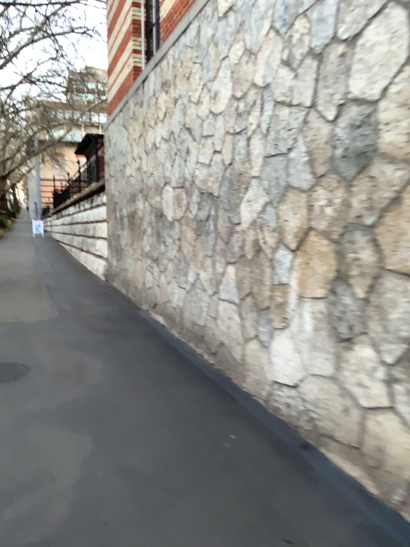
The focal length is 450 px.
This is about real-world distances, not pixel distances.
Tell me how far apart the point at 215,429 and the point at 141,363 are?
1.68 metres

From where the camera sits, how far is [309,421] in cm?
306

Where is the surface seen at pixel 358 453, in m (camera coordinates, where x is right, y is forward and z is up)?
(0.89, 2.59, -1.06)

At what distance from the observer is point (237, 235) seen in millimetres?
3988

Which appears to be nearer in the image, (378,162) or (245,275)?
(378,162)

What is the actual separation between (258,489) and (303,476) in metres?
0.30

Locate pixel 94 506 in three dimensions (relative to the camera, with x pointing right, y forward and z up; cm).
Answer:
(-59, 242, -128)

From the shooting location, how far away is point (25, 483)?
2666mm

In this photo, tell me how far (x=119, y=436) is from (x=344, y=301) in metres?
1.82

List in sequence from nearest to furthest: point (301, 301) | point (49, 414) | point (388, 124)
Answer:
point (388, 124)
point (301, 301)
point (49, 414)

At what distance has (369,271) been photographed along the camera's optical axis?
2463 mm

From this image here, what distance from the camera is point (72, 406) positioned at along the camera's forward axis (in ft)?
12.2

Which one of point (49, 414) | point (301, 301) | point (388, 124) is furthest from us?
point (49, 414)

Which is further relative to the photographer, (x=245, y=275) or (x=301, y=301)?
(x=245, y=275)

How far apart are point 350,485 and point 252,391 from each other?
4.70 feet

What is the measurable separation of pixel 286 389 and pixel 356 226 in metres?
1.42

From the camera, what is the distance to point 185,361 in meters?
4.84

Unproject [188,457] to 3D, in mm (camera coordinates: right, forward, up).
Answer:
(-104, 2891, -1216)

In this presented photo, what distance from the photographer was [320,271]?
114 inches

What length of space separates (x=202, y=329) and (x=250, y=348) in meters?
1.12

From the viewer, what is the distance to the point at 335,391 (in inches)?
110

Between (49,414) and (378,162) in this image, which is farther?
(49,414)

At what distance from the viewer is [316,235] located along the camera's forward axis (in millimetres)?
2930
